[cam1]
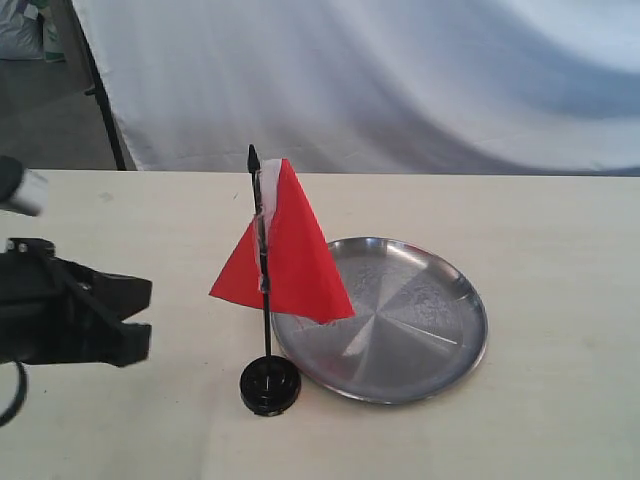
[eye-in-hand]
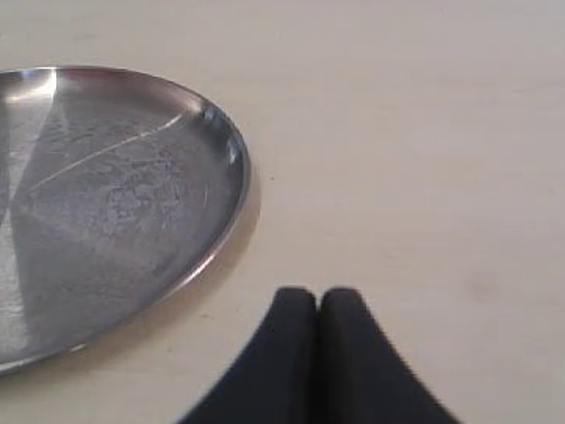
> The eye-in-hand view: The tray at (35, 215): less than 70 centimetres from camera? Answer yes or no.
Yes.
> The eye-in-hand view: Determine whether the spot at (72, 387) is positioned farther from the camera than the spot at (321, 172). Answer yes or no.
No.
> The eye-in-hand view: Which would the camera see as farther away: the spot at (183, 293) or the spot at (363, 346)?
spot at (183, 293)
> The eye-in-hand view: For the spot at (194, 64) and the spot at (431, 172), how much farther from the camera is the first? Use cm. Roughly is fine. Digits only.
11
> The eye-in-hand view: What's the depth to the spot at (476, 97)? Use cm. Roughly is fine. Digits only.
48
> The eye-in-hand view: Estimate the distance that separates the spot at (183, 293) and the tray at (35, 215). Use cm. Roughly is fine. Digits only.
10
